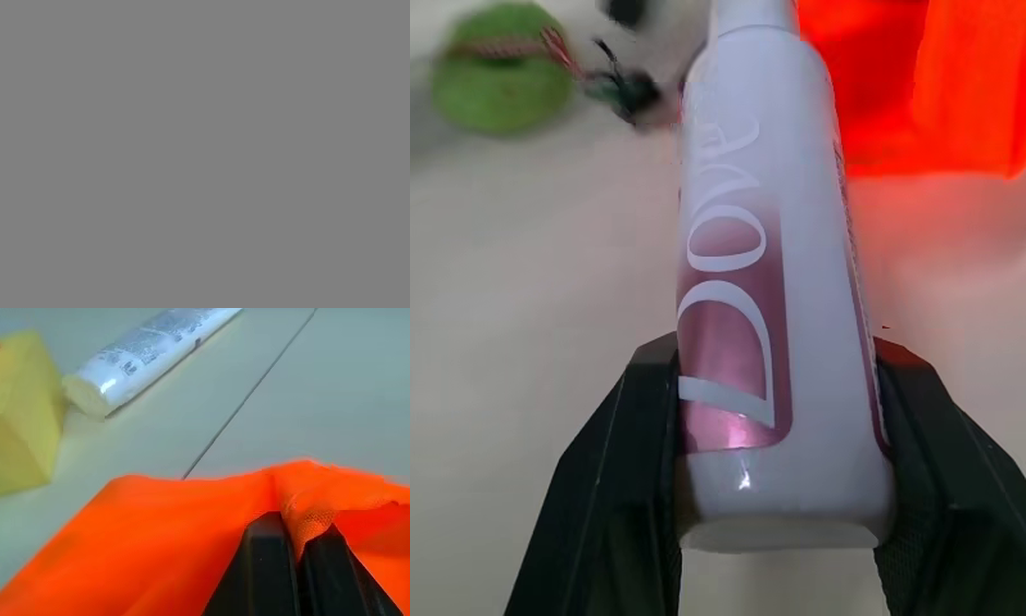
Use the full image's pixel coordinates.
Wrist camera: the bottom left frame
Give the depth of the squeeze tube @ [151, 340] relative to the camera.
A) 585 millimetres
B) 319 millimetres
B)
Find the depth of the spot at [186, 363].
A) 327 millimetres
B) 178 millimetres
A)
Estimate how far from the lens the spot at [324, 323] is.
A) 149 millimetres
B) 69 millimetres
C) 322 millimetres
C)
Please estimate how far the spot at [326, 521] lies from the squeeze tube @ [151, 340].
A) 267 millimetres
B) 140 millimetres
A)
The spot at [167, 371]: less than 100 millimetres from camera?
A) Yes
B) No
B)
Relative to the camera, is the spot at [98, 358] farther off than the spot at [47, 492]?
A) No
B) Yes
B)
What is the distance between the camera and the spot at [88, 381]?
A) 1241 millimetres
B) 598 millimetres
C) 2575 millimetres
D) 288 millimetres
D)
